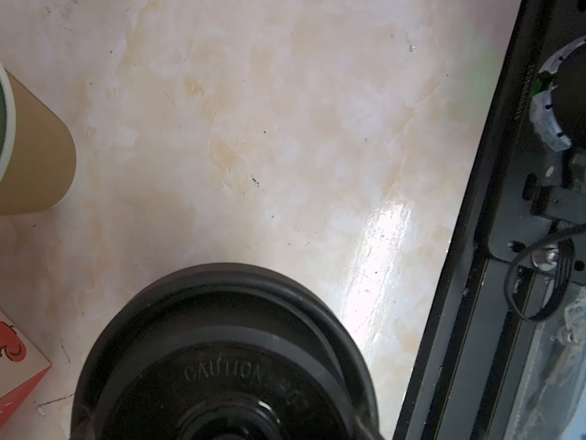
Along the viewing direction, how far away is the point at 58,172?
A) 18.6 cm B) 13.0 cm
A) 18.6 cm

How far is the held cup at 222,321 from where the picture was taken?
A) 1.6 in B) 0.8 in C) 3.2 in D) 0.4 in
C) 3.2 in

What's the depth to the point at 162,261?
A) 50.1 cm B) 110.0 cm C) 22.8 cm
C) 22.8 cm

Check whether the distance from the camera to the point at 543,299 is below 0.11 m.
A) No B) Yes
A) No

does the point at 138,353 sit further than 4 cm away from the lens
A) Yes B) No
A) Yes

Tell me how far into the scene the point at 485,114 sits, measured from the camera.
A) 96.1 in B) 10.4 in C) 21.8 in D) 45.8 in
B) 10.4 in

